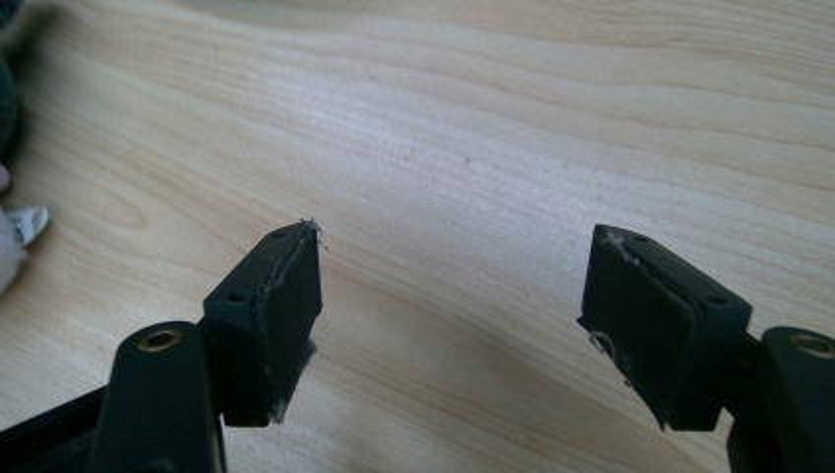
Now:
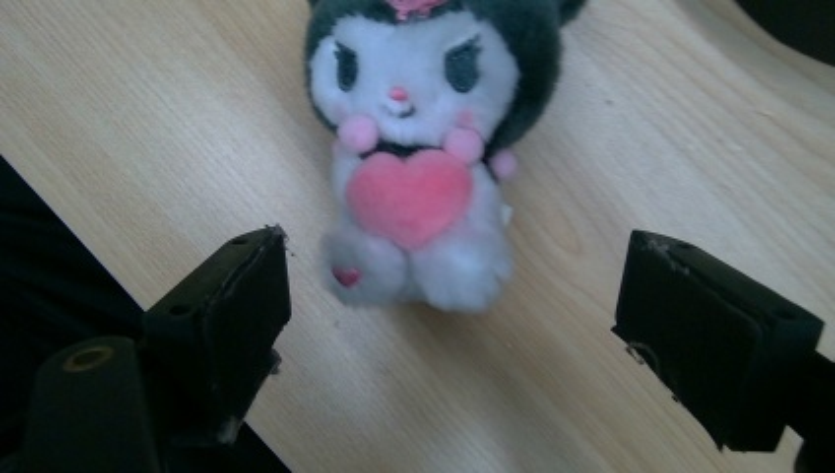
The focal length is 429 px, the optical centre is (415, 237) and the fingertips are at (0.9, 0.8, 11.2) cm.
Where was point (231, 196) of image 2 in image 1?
out of view
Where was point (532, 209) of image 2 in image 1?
[82, 203]
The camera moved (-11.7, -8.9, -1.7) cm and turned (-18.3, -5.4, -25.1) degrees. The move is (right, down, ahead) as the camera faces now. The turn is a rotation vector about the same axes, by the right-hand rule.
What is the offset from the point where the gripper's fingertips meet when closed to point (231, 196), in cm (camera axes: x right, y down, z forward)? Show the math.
Same point in image 1: out of view, so can't triangulate
Depth ≈ 15.5 cm
Right of the camera = (x - centre x) * depth / focal length = (231 - 415) * 15.5 / 429 = -6.6 cm
Down from the camera = (y - centre y) * depth / focal length = (196 - 237) * 15.5 / 429 = -1.5 cm
From the fingertips = (right, down, depth) - fingertips = (-6.6, -1.5, 15.5) - (0.9, 0.8, 11.2) = (-7.5, -2.3, 4.3) cm
Between the fingers? no
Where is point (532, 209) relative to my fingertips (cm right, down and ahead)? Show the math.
Same point in image 1: (82, 203)
Lens distortion: small
Without the rotation = (82, 203) rotated by (18.3, 5.4, 25.1) degrees = (181, -77)
Shift in x = 181 - 532 = -351 px
Pixels from centre = 181 - 415 = -234 px
Depth = (focal length * move right - pixels from centre * move ahead) / shift = (429 * (-11.7) - (-234) * (-1.7)) / (-351) = (-5019.3 - 397.8) / (-351) = -5417.1 / (-351) = 15.4 cm
Right of the camera = (x - centre x) * depth / focal length = (532 - 415) * 15.4 / 429 = 4.2 cm
Down from the camera = (y - centre y) * depth / focal length = (209 - 237) * 15.4 / 429 = -1.0 cm
From the fingertips = (right, down, depth) - fingertips = (4.2, -1.0, 15.4) - (0.9, 0.8, 11.2) = (3.3, -1.8, 4.2) cm
Between the fingers? no
